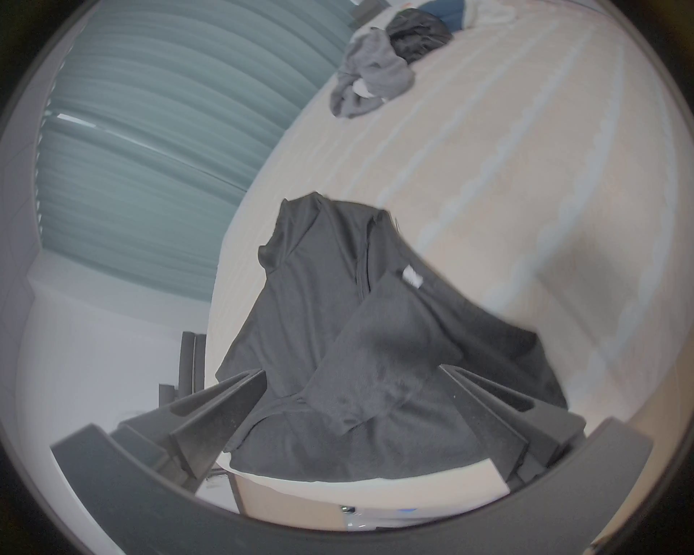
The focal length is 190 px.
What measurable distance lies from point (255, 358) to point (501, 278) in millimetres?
374

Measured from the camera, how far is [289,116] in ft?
3.554

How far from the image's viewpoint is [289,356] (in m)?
0.239

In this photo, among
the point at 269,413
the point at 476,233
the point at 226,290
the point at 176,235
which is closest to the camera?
the point at 476,233

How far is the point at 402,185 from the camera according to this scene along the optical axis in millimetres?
187

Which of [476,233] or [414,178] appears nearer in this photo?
[476,233]

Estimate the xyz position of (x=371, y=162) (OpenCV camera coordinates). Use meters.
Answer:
(0.035, -0.163, 0.238)

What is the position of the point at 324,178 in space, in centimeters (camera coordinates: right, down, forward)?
(-3.9, -18.2, 31.8)

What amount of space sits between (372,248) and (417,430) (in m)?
0.161

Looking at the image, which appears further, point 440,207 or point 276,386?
point 276,386

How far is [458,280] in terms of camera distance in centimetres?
12.6

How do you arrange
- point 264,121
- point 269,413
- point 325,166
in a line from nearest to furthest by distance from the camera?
1. point 269,413
2. point 325,166
3. point 264,121

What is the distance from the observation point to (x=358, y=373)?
160 mm

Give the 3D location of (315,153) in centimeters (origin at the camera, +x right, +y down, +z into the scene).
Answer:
(-7.4, -29.9, 39.9)

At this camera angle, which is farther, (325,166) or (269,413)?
(325,166)

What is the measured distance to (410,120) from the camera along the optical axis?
205 mm

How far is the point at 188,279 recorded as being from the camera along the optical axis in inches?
72.39

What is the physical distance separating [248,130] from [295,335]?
5.134 feet

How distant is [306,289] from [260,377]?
17.0 centimetres

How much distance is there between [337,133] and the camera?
351 mm

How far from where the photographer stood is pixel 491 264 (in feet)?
0.366

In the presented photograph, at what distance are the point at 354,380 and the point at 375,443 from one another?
0.059 m

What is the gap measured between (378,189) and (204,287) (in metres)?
2.589
